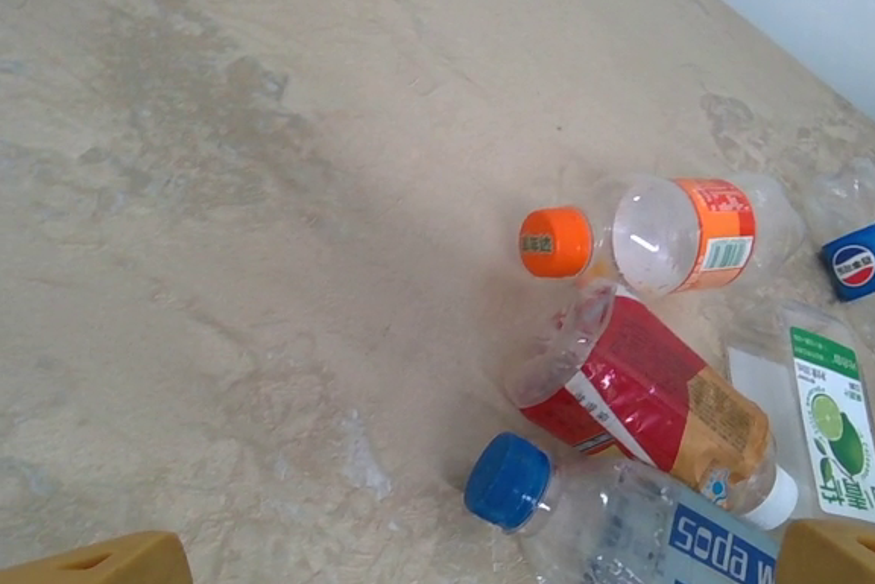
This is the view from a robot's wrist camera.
[request] Is the blue label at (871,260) on the right-hand or left-hand side of the orange cap at (555,234) in this picture?
[reply] right
[request] I need the orange cap at (555,234) at the blue-capped bottle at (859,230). Do I move it left or right in the picture?
[reply] right
[request] Does the blue label lie closer to the camera than the orange cap at (555,234), or farther from it?
[reply] farther
[request] Would the gripper's fingertips be short of the blue-capped bottle after a 20 cm push forward? (Y/N)
[reply] Y
